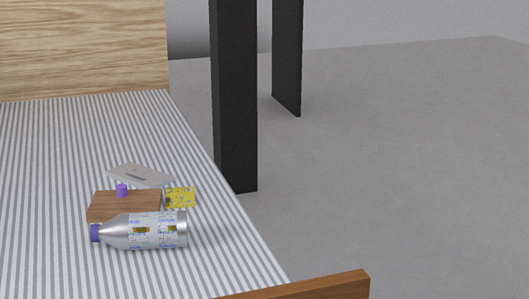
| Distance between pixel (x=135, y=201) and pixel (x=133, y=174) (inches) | 5.5in |
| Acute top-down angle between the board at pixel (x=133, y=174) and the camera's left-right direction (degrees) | 36 degrees |
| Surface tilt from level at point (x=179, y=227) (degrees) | 57 degrees |
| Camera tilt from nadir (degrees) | 68 degrees |
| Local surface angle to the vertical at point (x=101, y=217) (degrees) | 0 degrees |
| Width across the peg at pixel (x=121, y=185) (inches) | 0.9in |
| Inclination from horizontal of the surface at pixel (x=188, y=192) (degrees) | 0 degrees |
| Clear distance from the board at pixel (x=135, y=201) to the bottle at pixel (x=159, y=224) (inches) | 2.3in |
